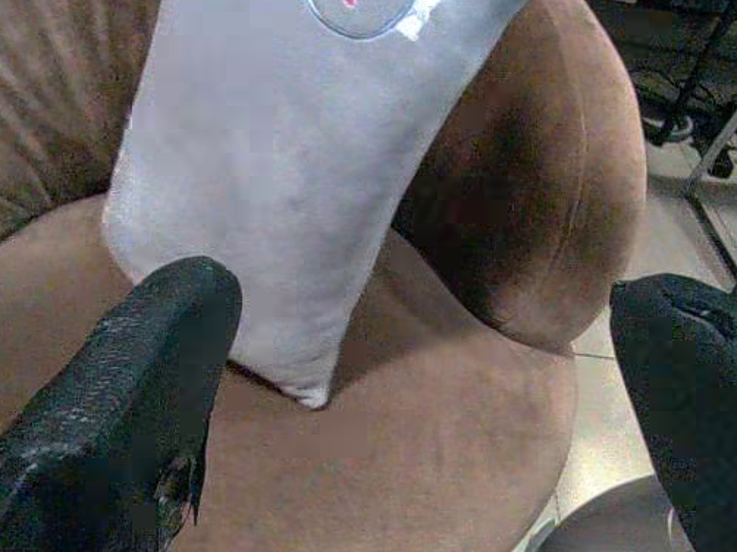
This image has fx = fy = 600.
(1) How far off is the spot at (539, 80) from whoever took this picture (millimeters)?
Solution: The spot at (539, 80) sits 559 mm from the camera.
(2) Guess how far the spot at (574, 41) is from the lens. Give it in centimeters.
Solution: The range from the camera to the spot at (574, 41) is 54.8 cm.
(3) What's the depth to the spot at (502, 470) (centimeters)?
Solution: The camera is separated from the spot at (502, 470) by 57.5 cm.
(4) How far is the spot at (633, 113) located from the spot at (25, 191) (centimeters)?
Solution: The estimated distance from the spot at (25, 191) to the spot at (633, 113) is 66.2 cm.
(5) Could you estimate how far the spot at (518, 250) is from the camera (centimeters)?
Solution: In this image, the depth of the spot at (518, 250) is roughly 62.8 cm.
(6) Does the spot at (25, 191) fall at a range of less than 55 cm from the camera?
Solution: no
